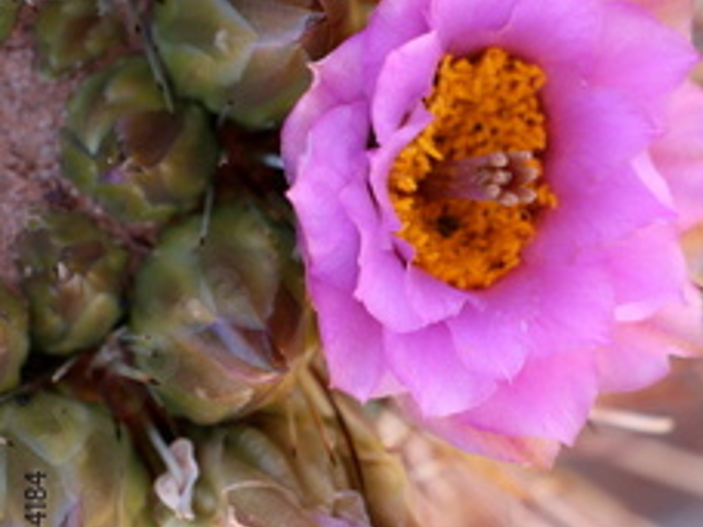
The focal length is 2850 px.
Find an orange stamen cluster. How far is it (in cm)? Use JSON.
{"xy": [476, 171], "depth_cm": 25.9}
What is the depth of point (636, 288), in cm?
25.7
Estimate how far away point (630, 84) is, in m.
0.26
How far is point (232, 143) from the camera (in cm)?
27.3
